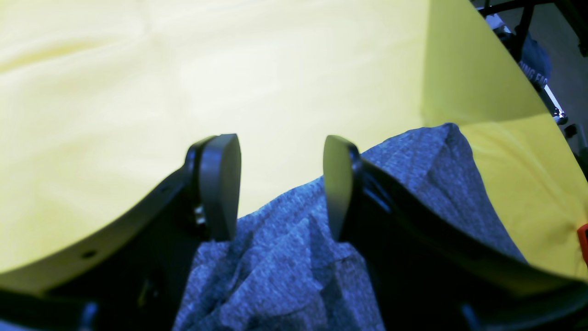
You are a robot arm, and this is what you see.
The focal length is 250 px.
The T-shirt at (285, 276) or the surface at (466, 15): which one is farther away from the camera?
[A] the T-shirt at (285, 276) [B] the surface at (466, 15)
B
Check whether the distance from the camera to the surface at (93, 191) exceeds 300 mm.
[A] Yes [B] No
B
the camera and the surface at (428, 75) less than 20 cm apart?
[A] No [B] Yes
A
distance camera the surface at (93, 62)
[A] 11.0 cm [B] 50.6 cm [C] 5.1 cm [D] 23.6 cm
D
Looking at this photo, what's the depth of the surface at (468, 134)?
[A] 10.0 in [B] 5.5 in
A
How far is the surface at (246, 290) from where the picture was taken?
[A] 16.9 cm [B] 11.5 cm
A
